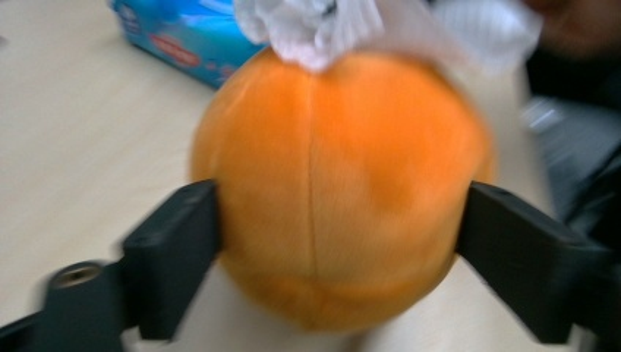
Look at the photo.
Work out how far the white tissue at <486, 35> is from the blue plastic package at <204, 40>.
About 20.7 cm
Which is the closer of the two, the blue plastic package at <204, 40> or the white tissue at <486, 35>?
The white tissue
